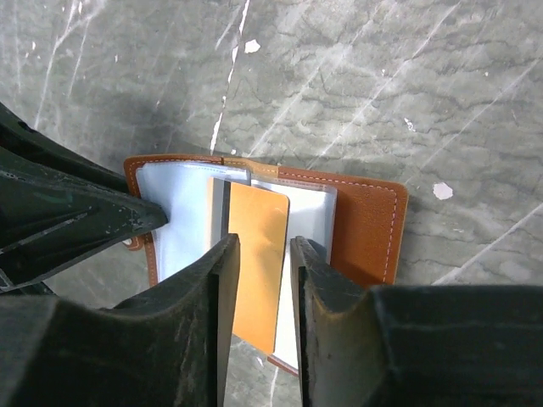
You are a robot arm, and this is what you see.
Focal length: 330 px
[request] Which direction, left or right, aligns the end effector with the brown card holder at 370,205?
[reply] right
